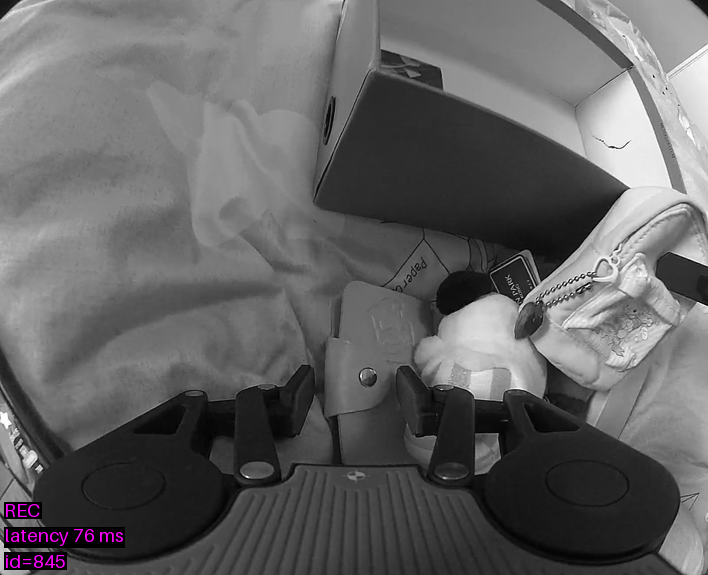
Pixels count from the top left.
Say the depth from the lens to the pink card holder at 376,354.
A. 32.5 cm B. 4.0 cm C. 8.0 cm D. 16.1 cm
D. 16.1 cm
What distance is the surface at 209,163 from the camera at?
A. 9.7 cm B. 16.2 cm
B. 16.2 cm
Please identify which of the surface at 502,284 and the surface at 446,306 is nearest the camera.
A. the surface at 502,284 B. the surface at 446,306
B. the surface at 446,306
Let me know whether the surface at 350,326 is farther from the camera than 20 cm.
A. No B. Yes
A. No
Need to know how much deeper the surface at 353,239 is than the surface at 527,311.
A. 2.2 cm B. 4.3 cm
B. 4.3 cm
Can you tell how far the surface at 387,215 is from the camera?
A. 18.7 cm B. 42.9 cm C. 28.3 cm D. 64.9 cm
A. 18.7 cm
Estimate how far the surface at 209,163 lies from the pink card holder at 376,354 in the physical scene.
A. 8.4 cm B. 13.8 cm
B. 13.8 cm
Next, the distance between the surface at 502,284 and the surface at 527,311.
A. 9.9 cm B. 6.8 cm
B. 6.8 cm
